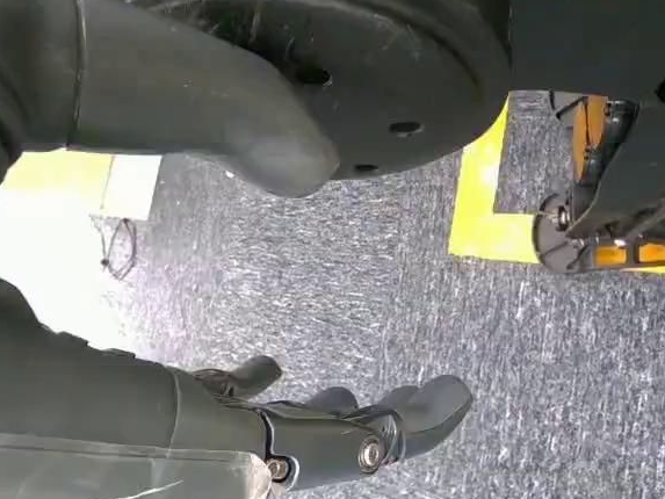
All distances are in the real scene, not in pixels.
Could you work out the distance between the spot at (536, 472) and the spot at (525, 438)? Reply in plain English.
=> A string stretched from the spot at (536, 472) to the spot at (525, 438) would measure 4.2 cm.
Give me the range from the camera to the spot at (631, 403). Reply in plain English.
=> The z-distance from the camera to the spot at (631, 403) is 56.0 cm.
i need the depth for the spot at (537, 358)
Reply in plain English.
=> The spot at (537, 358) is at a depth of 64.4 cm.
How far off is the spot at (244, 29) from the spot at (631, 403)? Reply in plain English.
=> The actual distance between the spot at (631, 403) and the spot at (244, 29) is close to 61.7 cm.
Who is nearer to the camera, the spot at (244, 29) or the spot at (484, 99)? Reply in plain English.
=> Comparing the spot at (244, 29) and the spot at (484, 99), the smaller distance from the camera belongs to the spot at (244, 29).
